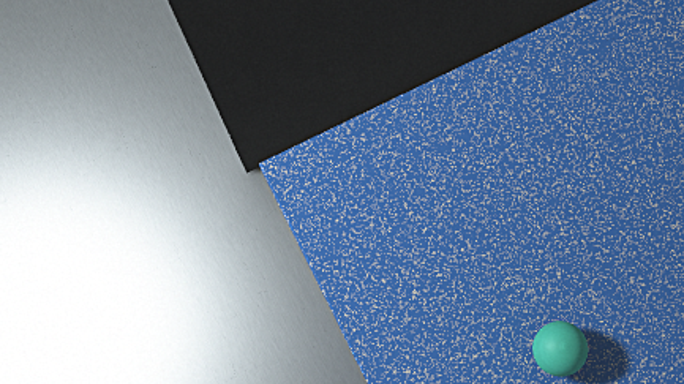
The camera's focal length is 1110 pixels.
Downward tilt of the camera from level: 77 deg
